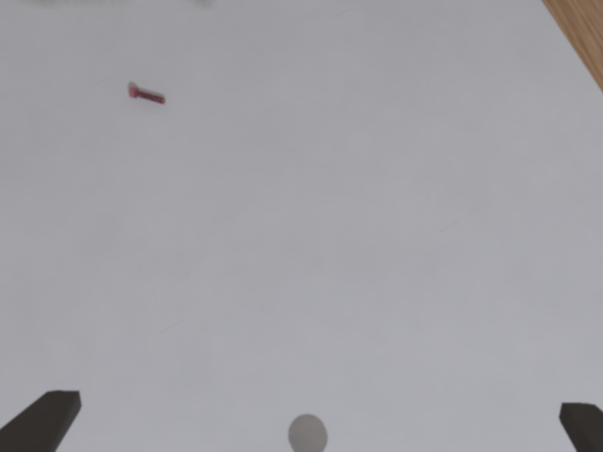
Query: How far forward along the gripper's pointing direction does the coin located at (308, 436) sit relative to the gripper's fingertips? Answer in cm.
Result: Approx. 16.8 centimeters
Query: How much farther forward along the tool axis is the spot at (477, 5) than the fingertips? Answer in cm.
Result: Approx. 39.0 centimeters
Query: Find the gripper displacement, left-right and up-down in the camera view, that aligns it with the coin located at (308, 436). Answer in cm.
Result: 0.8 centimeters left, 15.9 centimeters down
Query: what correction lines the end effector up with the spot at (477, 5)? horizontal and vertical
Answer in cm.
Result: 12.4 centimeters right, 8.5 centimeters up
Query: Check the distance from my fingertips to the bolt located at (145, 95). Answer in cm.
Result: Approx. 33.8 centimeters
